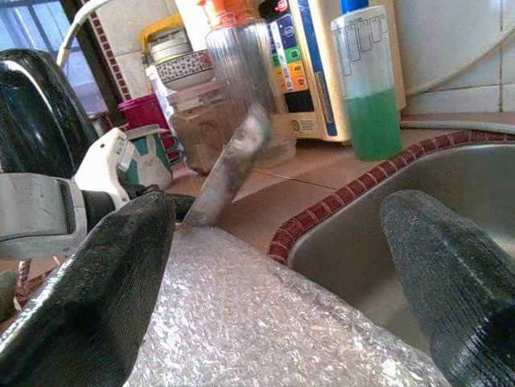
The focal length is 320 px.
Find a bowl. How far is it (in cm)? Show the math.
Position in the image: (183, 72)
Opposite edges: (180, 56), (190, 86)
Size in the image = sqrt((190 - 180)^2 + (86 - 56)^2) = 32 px
True size ≈ 4.6 cm
Depth = focal length * true size / size in the image = 320 * 4.6 / 32 = 46.0 cm
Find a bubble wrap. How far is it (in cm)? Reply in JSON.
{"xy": [238, 320], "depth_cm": 18.7}
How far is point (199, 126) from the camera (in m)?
0.507
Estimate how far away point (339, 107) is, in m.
0.418
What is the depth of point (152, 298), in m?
0.080
